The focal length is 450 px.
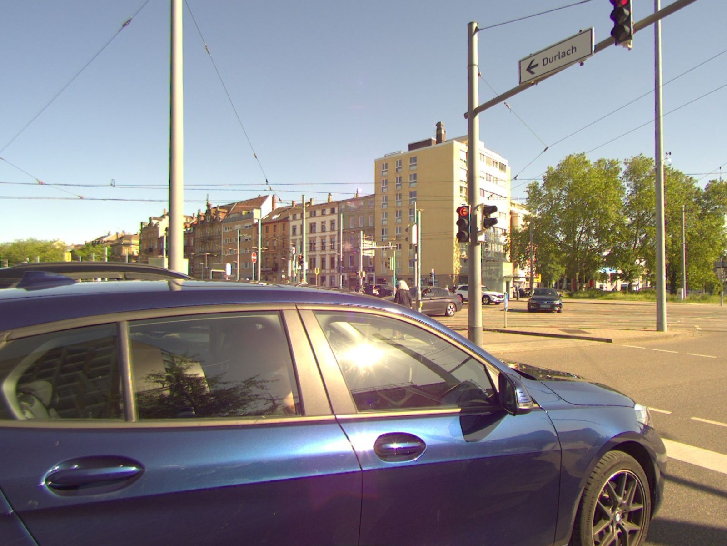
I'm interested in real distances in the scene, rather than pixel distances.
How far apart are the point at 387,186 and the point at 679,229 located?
41.8 m

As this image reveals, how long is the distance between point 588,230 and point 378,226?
107 ft

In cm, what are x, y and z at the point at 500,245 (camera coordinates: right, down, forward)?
(2052, -385, 6724)

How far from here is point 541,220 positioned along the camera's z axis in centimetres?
6394

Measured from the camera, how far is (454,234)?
10.2 metres

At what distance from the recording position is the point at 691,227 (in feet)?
196

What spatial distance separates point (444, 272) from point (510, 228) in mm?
11598

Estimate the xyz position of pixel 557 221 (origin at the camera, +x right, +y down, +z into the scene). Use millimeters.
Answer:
(27169, -6862, 62910)

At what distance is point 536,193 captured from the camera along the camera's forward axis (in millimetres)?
70920

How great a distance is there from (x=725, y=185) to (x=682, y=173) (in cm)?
714

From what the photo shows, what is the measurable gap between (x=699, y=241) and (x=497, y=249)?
2818cm

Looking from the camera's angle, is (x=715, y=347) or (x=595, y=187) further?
(x=595, y=187)

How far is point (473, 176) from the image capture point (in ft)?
34.2

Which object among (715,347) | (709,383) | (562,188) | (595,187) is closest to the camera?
(709,383)

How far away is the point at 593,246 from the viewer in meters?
72.4

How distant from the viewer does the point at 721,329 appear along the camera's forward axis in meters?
14.4

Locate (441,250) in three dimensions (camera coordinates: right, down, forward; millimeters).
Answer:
(12061, -3255, 68822)

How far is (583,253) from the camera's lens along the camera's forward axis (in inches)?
2476

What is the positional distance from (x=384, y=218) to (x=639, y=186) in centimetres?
3808

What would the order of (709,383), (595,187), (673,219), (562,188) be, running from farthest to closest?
(562,188) → (673,219) → (595,187) → (709,383)

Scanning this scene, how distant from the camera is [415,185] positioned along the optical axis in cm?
7222

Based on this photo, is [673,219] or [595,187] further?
[673,219]

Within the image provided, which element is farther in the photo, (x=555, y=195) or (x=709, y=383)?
(x=555, y=195)
